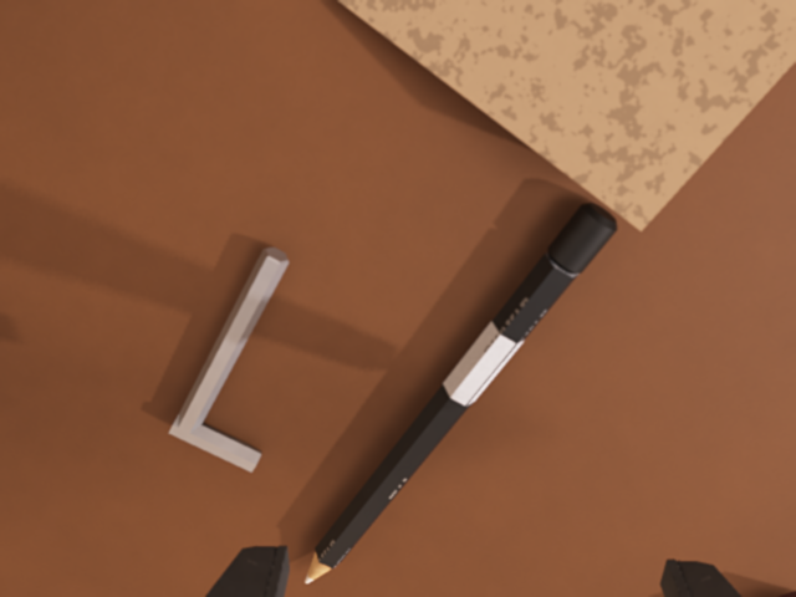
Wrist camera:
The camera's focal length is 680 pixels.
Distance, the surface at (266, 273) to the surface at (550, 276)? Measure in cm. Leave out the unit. 5.2
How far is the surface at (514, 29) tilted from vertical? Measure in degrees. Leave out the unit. 73
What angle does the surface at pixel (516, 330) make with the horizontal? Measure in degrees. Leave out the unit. 1
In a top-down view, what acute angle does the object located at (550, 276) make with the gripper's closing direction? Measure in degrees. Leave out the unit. 60
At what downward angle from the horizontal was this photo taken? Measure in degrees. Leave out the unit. 60
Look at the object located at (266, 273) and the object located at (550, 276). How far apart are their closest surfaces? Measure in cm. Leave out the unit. 2.3
